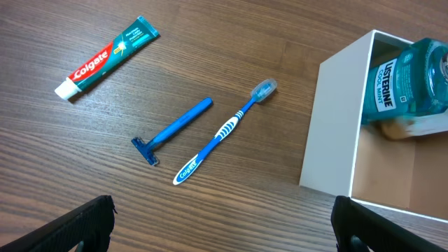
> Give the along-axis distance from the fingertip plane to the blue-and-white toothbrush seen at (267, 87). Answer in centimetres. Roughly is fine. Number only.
23
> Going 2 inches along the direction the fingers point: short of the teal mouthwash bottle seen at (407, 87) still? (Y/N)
Y
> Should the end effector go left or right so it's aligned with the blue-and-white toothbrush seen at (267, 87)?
right
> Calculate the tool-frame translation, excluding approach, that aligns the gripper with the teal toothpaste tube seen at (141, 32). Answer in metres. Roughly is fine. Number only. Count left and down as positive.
(0.11, -0.05)
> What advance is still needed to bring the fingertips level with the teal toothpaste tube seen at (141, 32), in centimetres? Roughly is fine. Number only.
25
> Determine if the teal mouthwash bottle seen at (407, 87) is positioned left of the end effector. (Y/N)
N
